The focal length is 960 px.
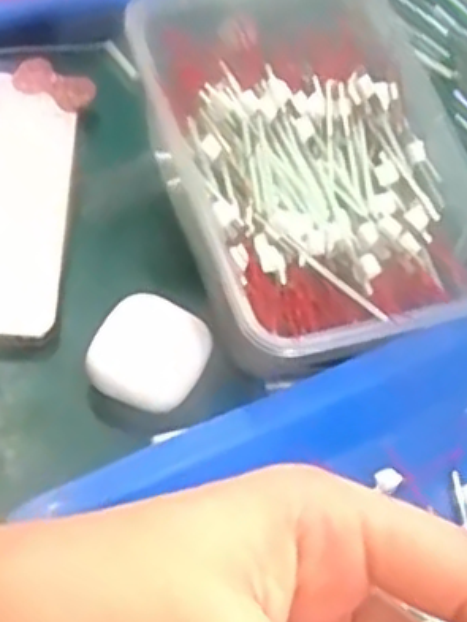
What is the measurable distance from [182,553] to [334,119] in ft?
0.93

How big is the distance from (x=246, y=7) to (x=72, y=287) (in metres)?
0.14

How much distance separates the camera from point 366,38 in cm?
43.0

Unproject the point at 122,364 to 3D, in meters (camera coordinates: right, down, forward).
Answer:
(-0.044, 0.022, 0.383)

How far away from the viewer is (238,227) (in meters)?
0.38

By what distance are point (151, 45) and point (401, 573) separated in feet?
0.90

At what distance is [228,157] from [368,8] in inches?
3.85

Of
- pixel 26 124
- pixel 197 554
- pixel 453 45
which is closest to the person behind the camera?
pixel 197 554

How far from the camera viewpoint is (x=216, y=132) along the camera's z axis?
1.299 feet

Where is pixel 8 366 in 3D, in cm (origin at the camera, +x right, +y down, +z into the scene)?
(-9.4, 2.3, 39.4)

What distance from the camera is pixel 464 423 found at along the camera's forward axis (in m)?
0.41

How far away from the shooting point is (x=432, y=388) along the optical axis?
16.29 inches

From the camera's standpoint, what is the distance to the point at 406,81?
42.3 centimetres

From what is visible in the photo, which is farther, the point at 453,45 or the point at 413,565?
the point at 453,45

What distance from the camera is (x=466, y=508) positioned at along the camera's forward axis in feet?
1.25

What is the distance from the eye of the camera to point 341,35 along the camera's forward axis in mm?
428

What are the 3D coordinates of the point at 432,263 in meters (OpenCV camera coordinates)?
(0.082, -0.019, 0.409)

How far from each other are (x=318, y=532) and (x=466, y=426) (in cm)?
24.3

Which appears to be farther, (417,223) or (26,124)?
(26,124)

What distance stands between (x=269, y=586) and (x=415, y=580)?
0.03m

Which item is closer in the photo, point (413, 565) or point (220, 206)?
point (413, 565)

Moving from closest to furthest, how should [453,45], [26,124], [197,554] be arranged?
1. [197,554]
2. [26,124]
3. [453,45]

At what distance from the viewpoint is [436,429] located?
15.86 inches
